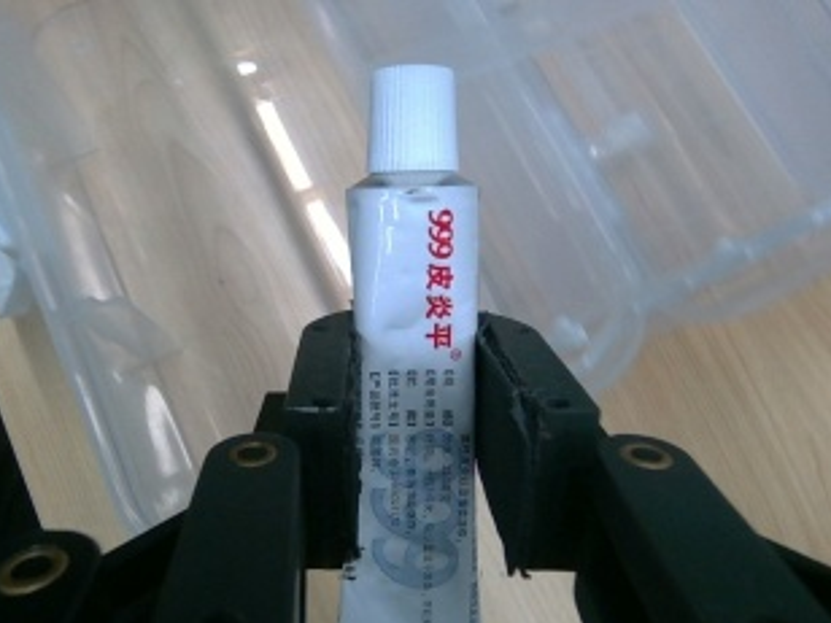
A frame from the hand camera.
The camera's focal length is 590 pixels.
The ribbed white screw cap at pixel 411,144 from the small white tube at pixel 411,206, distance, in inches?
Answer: 0.4 in
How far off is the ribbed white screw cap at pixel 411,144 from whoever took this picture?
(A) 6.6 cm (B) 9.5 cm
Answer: B
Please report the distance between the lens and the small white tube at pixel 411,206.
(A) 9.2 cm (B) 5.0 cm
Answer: A
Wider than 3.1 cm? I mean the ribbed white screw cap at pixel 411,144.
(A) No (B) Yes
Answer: A
